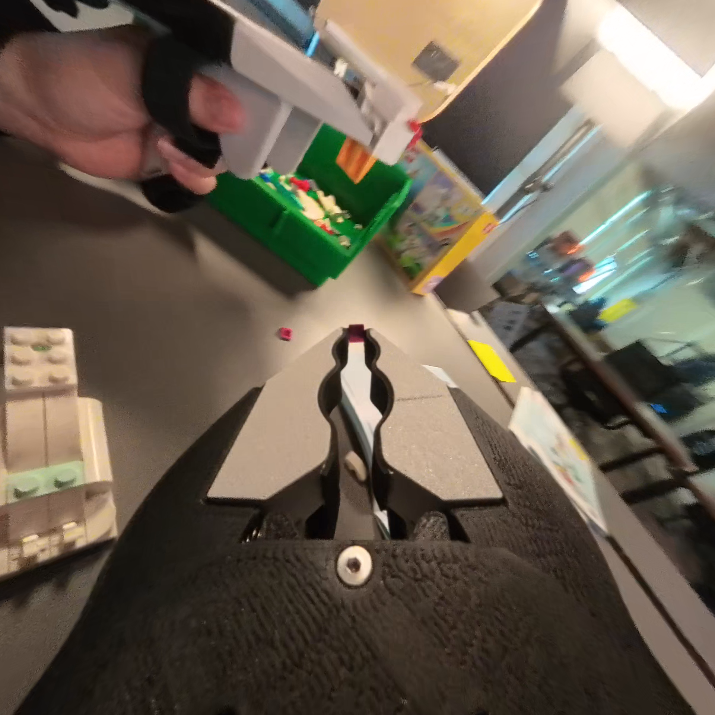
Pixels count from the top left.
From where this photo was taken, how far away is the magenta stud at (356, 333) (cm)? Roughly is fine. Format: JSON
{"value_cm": 15}

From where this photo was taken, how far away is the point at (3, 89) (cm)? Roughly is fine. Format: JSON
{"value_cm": 14}

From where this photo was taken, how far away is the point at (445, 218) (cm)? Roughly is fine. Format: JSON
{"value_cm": 42}

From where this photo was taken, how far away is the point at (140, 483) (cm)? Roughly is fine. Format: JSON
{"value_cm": 12}

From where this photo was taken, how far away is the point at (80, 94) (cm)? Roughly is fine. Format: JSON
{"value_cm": 14}

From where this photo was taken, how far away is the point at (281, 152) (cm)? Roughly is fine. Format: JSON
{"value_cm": 18}

